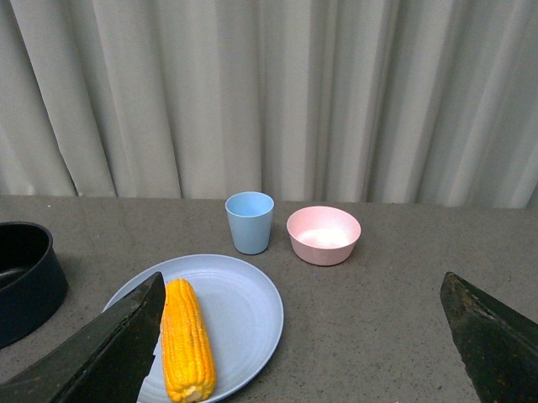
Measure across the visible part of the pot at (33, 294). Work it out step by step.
Physical size ~ 14.7 cm
Edge pixels: (34, 223), (34, 330)
Size in pixels = 330 - 223 = 107 px
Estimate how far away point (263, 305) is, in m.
0.446
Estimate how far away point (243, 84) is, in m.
0.593
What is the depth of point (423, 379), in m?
0.366
